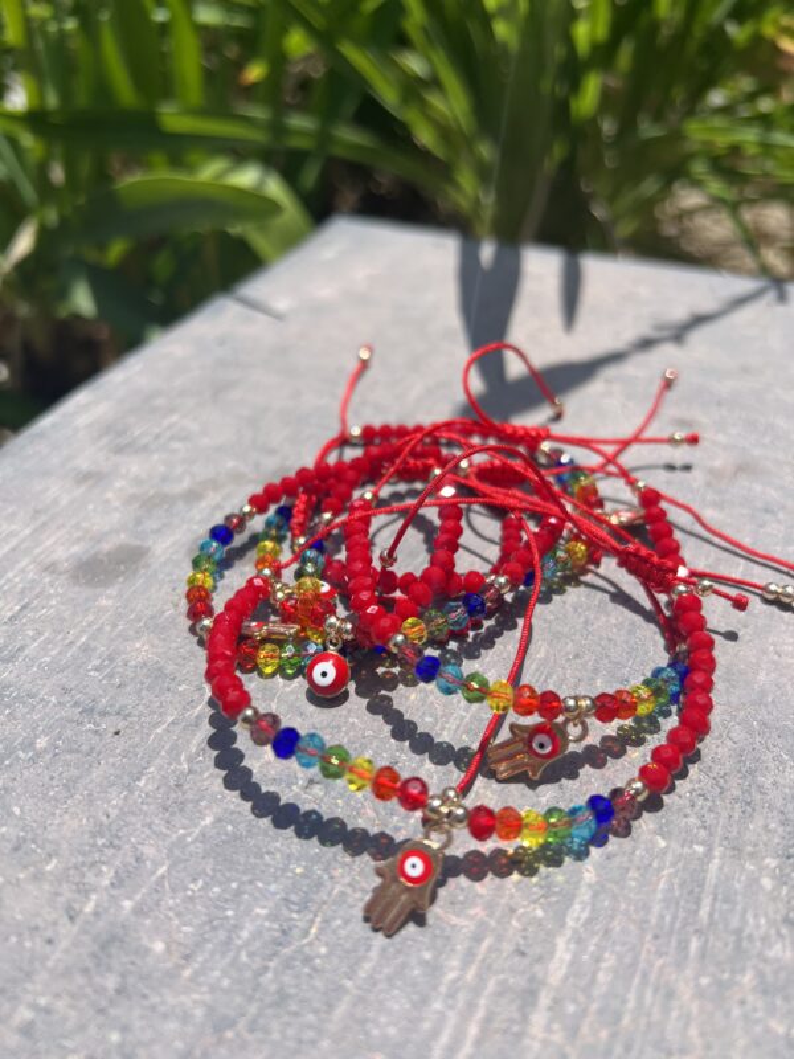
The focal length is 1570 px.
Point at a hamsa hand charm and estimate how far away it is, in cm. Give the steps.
Position in the image: (404, 886)
Endpoints: (375, 929), (432, 843)
Span in pixels = √((432 - 375)² + (929 - 843)²) = 103 px
True span ≈ 1.3 cm
Distance from the camera = focal length × true span / span in pixels = 1570 × 1.3 / 103 = 19.8 cm
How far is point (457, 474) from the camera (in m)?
0.259
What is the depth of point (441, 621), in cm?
23.4
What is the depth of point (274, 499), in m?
0.261
